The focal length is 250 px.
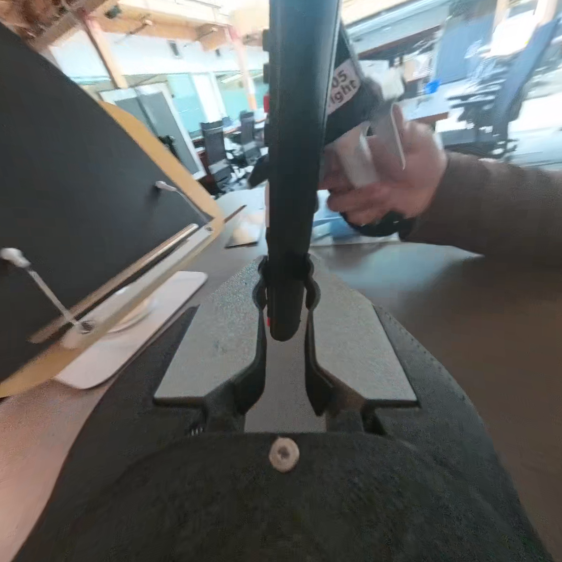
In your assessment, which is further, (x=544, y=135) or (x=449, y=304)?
(x=544, y=135)

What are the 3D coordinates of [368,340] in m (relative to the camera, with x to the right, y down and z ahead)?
(0.028, 0.019, 0.080)

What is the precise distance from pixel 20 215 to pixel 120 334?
18.1 cm

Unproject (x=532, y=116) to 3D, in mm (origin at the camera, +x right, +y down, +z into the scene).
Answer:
(3350, -2190, 3221)

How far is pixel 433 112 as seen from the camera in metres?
1.362

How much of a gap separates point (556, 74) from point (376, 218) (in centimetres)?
582.0

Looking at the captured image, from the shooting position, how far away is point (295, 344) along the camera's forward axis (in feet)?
0.882

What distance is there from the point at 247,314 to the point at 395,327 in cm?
5.2

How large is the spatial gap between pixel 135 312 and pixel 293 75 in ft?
1.287

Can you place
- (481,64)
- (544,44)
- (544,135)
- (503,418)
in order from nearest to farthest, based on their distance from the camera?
(503,418) → (544,44) → (544,135) → (481,64)

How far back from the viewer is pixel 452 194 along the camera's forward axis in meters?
0.239

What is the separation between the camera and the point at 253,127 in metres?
3.693

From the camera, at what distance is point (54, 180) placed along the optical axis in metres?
0.269

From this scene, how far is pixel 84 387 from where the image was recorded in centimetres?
28.8

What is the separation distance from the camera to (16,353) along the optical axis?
0.201 meters

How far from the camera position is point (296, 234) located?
108 mm
